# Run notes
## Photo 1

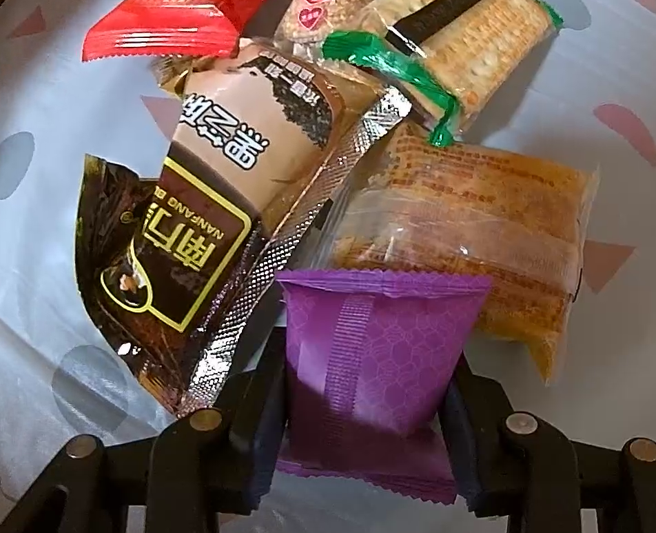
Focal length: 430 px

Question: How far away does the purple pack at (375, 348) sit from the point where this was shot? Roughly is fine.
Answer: 9 centimeters

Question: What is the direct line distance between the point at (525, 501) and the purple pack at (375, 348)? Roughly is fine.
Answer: 5 centimeters

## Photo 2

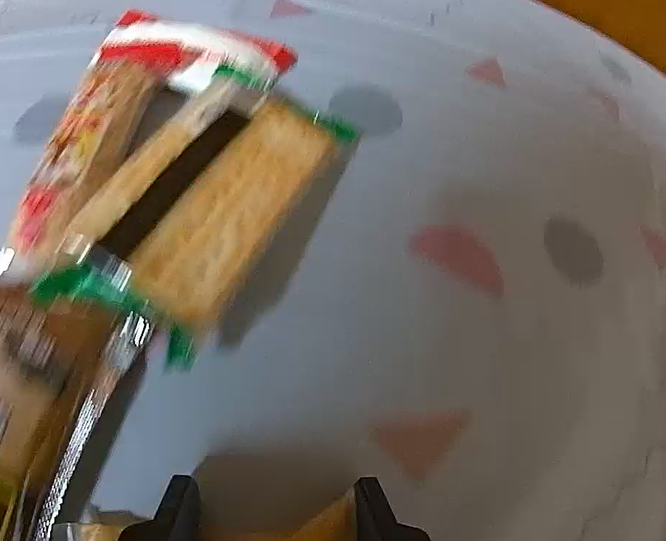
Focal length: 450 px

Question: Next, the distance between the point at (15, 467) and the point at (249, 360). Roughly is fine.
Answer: 8 centimeters

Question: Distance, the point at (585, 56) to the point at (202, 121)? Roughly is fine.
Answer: 25 centimeters

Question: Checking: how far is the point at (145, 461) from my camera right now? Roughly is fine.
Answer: 11 centimeters

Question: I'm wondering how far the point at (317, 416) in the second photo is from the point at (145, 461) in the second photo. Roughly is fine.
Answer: 5 centimeters

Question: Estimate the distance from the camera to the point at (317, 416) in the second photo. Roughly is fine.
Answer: 12 centimeters

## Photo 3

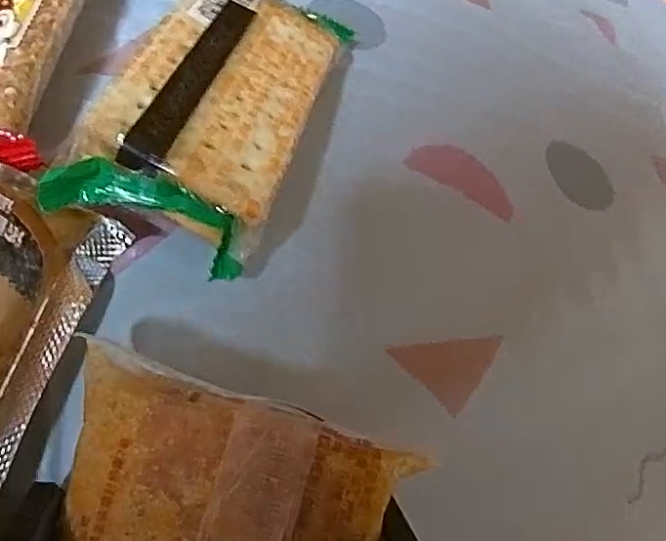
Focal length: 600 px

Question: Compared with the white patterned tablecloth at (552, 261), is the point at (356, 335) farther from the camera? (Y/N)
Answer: N

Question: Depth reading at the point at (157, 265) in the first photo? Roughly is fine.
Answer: 11 centimeters

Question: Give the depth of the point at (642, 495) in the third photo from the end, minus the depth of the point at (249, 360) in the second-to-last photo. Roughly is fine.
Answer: -7 centimeters

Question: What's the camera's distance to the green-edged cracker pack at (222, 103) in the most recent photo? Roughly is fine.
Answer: 14 centimeters

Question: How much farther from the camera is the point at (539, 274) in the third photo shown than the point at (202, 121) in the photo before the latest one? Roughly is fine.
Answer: 5 centimeters

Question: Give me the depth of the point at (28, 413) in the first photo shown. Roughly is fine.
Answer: 12 centimeters

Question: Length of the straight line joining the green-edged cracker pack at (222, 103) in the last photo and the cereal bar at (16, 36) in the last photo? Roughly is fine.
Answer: 6 centimeters

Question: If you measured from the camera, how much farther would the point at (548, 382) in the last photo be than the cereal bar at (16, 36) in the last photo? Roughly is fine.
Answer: 3 centimeters

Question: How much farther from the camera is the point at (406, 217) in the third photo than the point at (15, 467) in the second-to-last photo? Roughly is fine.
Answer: 8 centimeters

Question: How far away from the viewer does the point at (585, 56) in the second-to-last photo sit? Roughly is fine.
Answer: 24 centimeters

